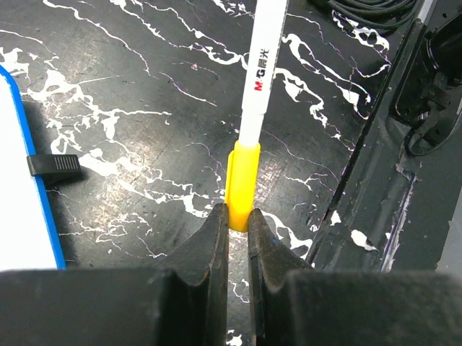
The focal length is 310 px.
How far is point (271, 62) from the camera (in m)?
0.110
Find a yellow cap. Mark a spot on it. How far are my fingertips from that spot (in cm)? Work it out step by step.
Where the fingertips would meet: at (238, 213), depth ~ 14.9 cm
Yellow cap: at (243, 158), depth ~ 12.9 cm
Forward = object depth - fingertip depth = 12.9 - 14.9 = -2.0 cm
Right of the fingertips ~ 0.2 cm
Down from the fingertips ~ -2.5 cm
Total distance = sqrt(forward**2 + right**2 + down**2) = sqrt((-2.0)**2 + 0.2**2 + (-2.5)**2) = 3.2 cm
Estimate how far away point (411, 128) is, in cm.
31.7
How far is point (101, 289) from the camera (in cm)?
3.2
